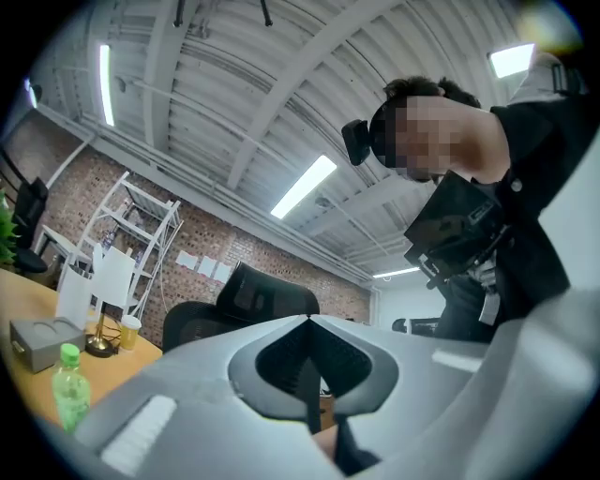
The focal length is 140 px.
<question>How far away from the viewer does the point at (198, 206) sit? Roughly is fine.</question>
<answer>I'd say 209 cm.</answer>
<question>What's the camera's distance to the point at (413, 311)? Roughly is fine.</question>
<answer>Maybe 286 cm.</answer>
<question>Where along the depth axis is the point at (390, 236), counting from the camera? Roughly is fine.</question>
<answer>257 cm, roughly.</answer>
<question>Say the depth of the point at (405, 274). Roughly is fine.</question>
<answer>Close to 338 cm.</answer>
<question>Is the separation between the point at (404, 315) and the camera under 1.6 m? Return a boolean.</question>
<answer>false</answer>
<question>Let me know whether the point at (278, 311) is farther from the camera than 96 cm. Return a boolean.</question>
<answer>false</answer>
